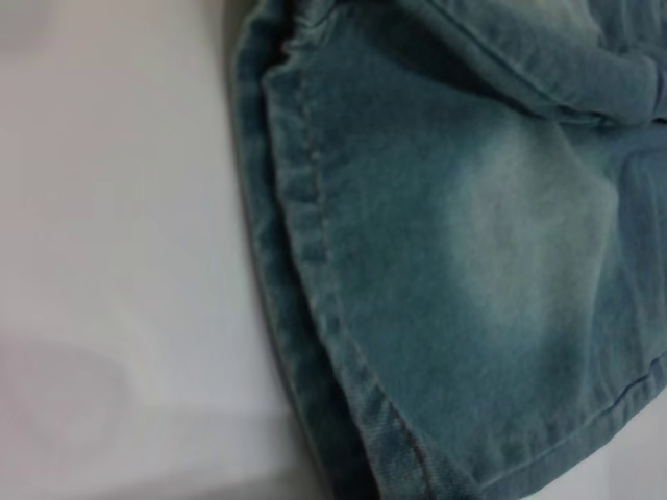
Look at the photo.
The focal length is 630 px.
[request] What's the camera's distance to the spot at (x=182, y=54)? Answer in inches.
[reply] Around 6.2 in
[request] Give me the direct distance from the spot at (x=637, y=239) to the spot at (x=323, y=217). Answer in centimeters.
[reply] Around 24.5 cm
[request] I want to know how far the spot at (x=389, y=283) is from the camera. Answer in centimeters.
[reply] Around 19.6 cm
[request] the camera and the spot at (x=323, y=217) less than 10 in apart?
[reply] Yes
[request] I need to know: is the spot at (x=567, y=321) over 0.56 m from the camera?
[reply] No
